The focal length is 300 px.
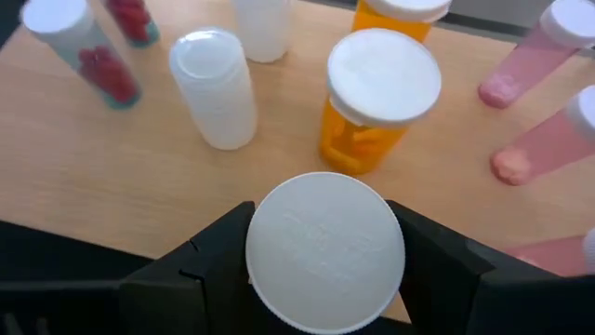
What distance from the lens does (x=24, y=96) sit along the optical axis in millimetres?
184

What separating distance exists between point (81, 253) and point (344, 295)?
0.551 feet

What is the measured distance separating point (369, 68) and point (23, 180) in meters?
0.191

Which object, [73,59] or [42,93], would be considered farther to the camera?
[42,93]

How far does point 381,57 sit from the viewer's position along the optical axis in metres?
0.120

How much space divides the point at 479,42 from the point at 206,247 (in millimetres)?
233

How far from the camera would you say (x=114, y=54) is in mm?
159

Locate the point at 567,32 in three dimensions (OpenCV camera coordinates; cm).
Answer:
(12.3, -6.1, 13.6)

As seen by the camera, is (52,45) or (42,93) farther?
(42,93)

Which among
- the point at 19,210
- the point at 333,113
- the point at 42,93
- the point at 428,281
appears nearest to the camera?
the point at 428,281

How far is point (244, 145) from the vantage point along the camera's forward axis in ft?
0.574

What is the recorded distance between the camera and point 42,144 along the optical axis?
0.568ft

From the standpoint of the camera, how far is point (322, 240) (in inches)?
3.27

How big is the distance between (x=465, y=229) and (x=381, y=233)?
0.341 ft

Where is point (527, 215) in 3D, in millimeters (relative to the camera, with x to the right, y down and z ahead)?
(128, 27, 166)

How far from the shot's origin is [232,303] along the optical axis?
0.261 ft

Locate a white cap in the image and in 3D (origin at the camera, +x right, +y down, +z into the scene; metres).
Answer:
[324, 251], at (0.008, 0.023, 0.082)

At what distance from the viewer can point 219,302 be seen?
0.070 m
